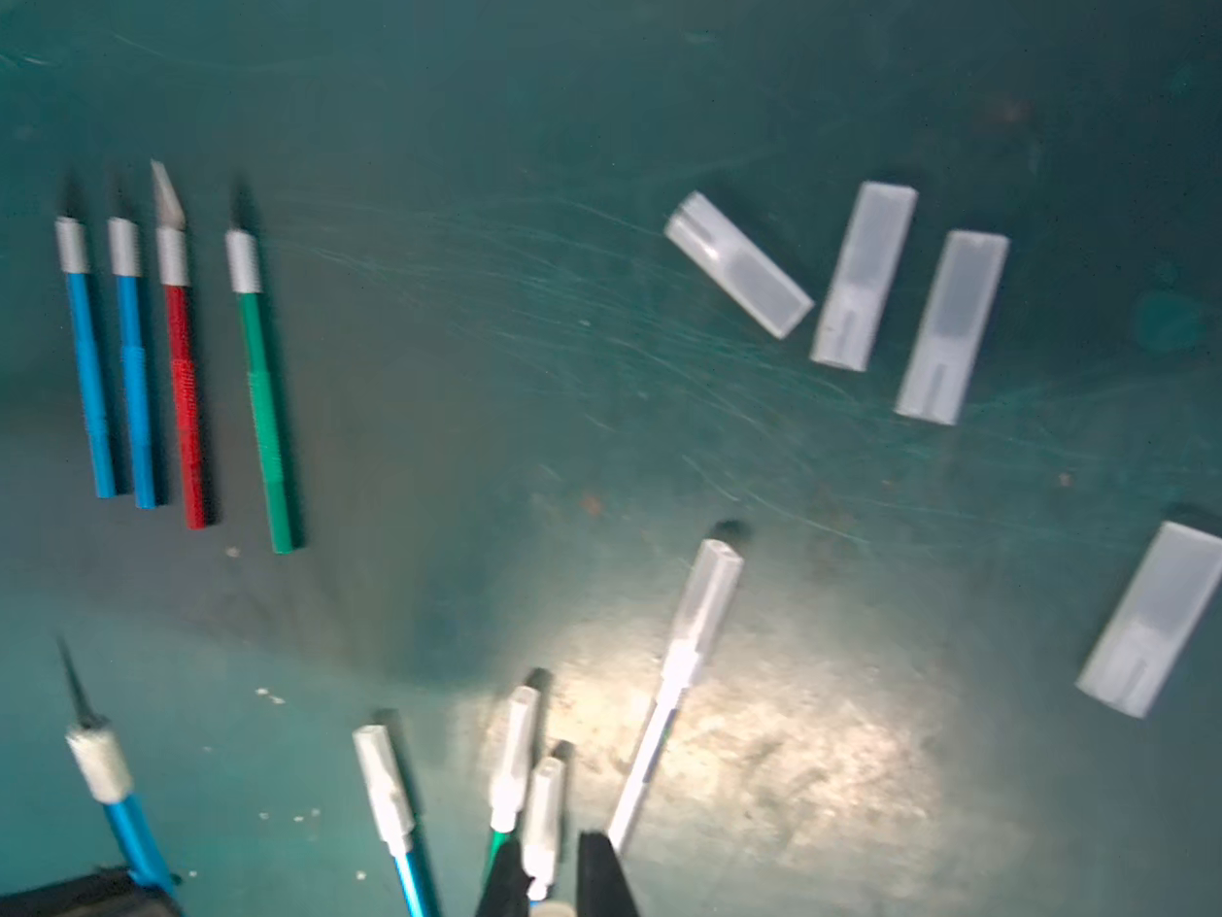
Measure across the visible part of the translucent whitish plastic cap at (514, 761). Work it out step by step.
Actual span ≈ 5.2 cm
Endpoints: (499, 833), (530, 686)
Span in pixels = √((530 - 499)² + (833 - 686)²) = 150 px
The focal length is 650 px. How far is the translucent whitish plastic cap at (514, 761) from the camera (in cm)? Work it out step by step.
Distance = focal length × actual span / span in pixels = 650 × 5.2 / 150 = 22.5 cm
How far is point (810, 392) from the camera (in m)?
0.172
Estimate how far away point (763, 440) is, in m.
0.179
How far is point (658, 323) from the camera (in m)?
0.186
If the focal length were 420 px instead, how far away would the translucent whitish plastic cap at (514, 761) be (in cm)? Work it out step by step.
Distance = focal length × actual span / span in pixels = 420 × 5.2 / 150 = 14.6 cm
